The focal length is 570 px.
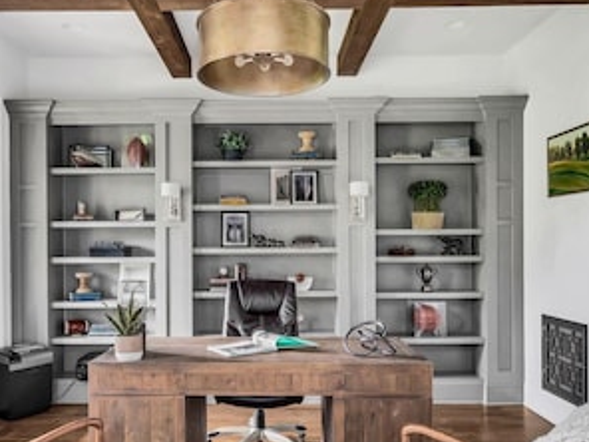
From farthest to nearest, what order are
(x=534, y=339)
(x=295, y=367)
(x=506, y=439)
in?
1. (x=534, y=339)
2. (x=506, y=439)
3. (x=295, y=367)

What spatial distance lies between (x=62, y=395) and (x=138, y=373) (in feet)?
8.36

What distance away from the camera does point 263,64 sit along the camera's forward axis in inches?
88.0

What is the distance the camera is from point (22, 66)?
15.6 feet

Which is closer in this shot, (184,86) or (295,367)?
(295,367)

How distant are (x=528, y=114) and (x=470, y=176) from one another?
0.67 metres

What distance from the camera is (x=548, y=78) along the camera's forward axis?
437 cm

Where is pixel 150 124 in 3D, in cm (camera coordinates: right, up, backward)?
(-124, 81, -482)

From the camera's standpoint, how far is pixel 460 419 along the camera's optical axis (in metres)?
4.18

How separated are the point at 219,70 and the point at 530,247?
3286mm

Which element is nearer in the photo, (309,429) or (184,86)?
(309,429)

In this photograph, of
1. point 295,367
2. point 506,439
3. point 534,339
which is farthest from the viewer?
point 534,339

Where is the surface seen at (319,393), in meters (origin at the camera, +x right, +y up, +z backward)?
(0.10, -0.77, -2.47)

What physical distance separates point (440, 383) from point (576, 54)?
2.58 m

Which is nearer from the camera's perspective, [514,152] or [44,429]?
[44,429]

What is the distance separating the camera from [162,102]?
4.61 metres

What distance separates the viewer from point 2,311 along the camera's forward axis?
4274 millimetres

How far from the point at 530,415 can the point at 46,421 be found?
363 cm

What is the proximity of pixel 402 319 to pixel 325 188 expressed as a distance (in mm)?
1327

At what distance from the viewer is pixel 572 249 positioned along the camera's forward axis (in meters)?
3.96

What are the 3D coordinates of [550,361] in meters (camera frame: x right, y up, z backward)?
(1.85, -1.04, -4.20)

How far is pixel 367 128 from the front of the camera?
4761 mm

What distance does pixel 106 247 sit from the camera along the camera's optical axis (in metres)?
4.71
